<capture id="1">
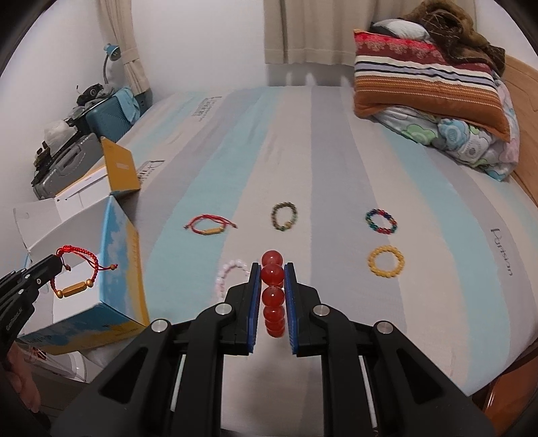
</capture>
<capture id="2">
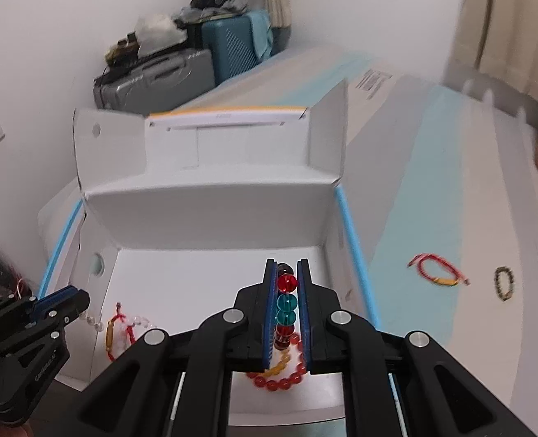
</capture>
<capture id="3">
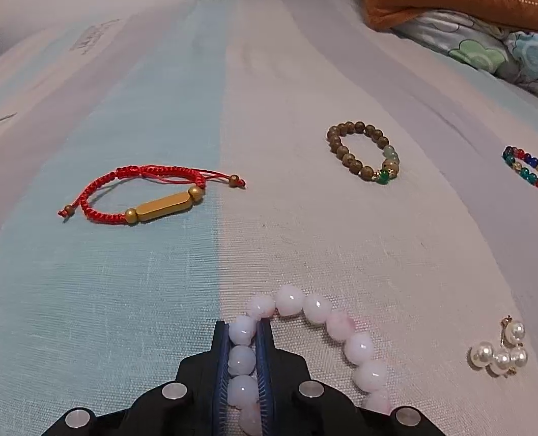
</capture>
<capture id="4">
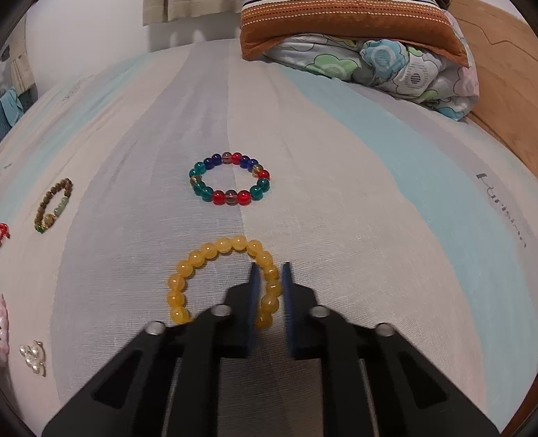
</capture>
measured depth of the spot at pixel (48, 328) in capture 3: 11.0 cm.
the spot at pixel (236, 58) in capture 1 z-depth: 90.6 cm.
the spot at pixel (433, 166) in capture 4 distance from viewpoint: 21.1 cm.
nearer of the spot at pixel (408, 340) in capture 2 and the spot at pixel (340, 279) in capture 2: The spot at pixel (408, 340) in capture 2.
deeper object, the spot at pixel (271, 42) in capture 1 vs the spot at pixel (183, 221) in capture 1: The spot at pixel (271, 42) in capture 1.
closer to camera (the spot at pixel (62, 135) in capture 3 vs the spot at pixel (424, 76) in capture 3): The spot at pixel (62, 135) in capture 3.
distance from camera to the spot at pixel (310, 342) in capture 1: 6.2 cm.
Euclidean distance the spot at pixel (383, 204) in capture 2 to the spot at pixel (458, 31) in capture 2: 98.6 cm.
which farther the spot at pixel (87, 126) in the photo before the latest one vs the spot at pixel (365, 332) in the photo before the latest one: The spot at pixel (87, 126) in the photo before the latest one.
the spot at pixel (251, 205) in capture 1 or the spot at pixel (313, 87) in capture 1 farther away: The spot at pixel (313, 87) in capture 1.
